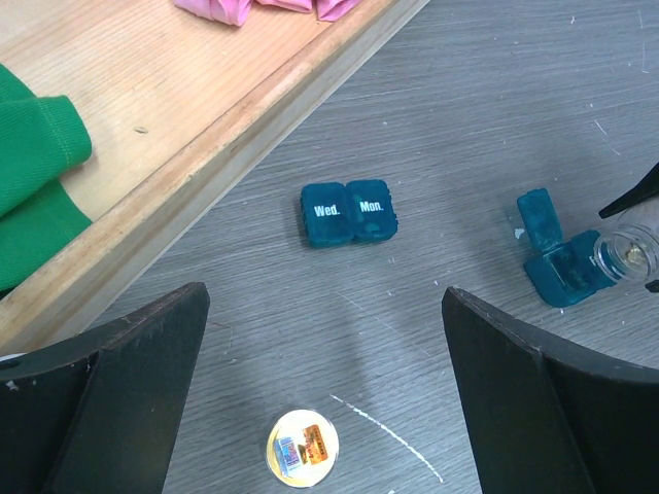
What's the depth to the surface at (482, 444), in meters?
Around 0.111 meters.
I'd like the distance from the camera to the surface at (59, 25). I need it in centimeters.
Around 28.3 centimeters.
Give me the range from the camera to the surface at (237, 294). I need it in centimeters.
Maybe 24.4 centimeters.
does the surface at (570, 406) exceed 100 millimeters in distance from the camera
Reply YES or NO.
NO
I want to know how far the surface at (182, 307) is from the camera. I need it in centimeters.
It's roughly 12.5 centimeters from the lens.
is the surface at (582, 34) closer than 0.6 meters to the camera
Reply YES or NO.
YES
